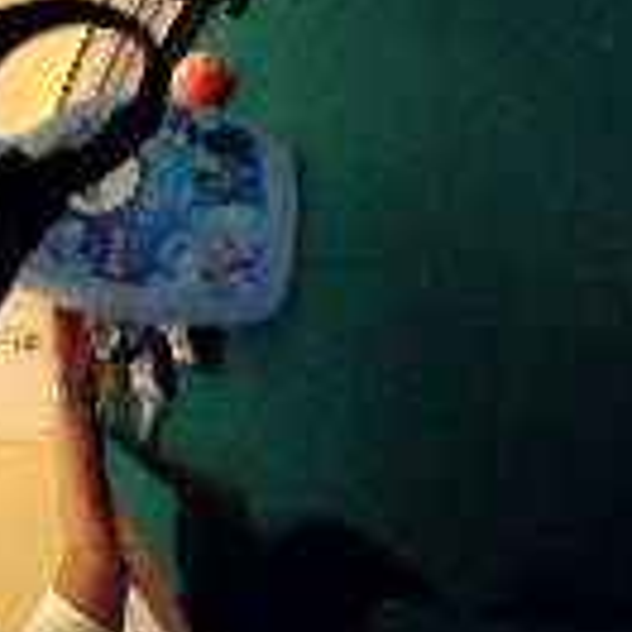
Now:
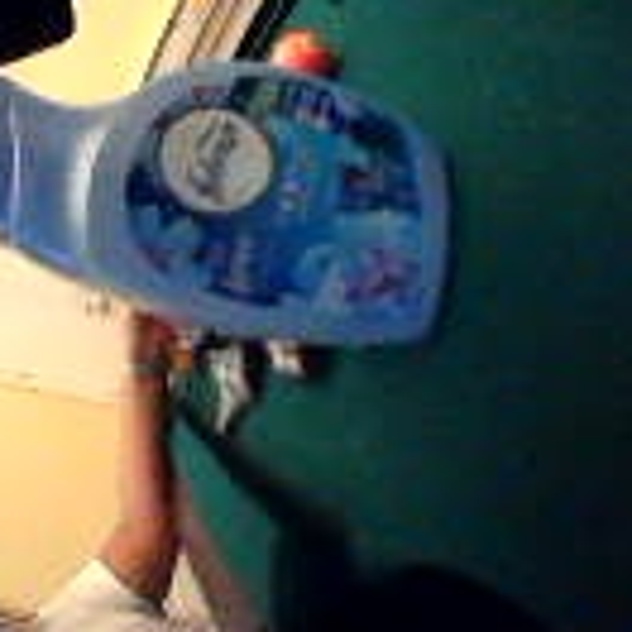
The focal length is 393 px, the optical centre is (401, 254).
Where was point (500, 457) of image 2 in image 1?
[334, 405]
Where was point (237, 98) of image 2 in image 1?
[113, 123]
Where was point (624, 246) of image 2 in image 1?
[412, 213]
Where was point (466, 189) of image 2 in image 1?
[310, 183]
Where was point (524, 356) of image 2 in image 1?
[345, 316]
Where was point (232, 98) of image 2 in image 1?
[109, 123]
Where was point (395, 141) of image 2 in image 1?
[245, 146]
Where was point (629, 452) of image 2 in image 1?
[422, 386]
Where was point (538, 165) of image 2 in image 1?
[358, 156]
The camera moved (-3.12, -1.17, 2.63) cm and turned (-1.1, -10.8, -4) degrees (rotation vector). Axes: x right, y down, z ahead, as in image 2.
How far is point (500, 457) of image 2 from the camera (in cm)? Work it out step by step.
Match in image 1: (334, 405)
Lens distortion: too large to triangulate
Depth by eye ≈ 10.4 cm
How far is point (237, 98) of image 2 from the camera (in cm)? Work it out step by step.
Match in image 1: (113, 123)
Lens distortion: too large to triangulate
Depth by eye ≈ 11.1 cm
